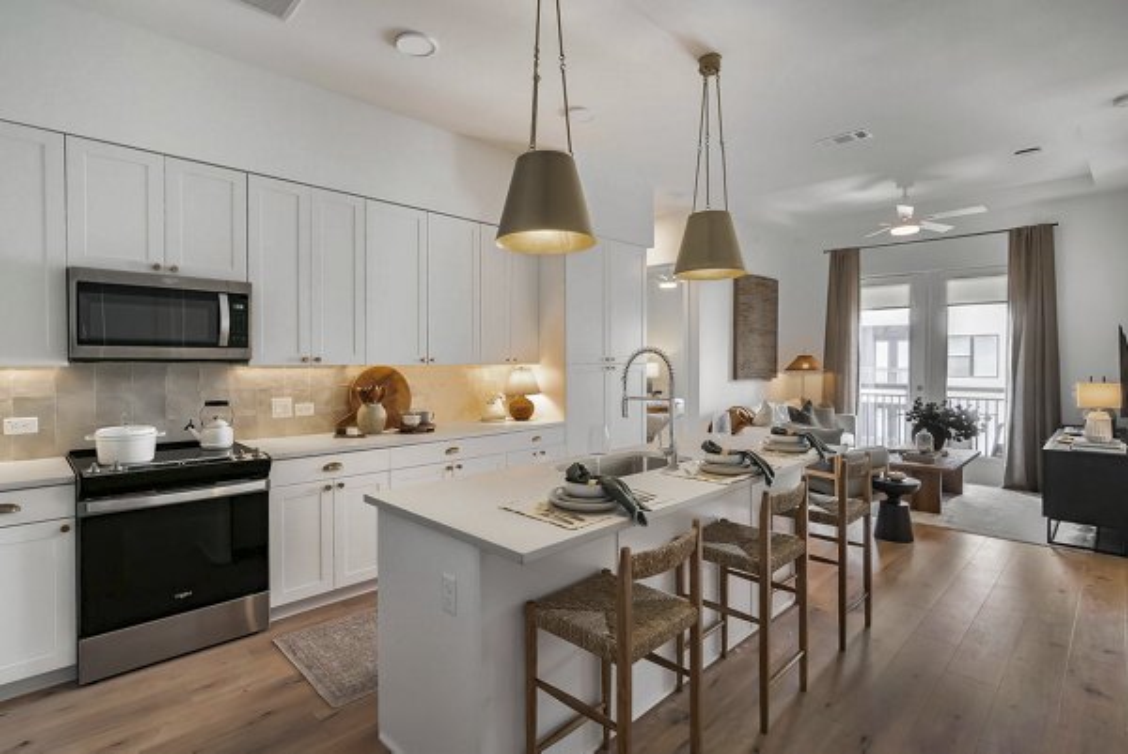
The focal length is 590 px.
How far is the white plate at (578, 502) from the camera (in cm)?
190.5
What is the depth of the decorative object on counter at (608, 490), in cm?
190.7
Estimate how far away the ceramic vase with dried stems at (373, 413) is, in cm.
374.6
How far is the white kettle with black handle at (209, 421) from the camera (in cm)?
303.3
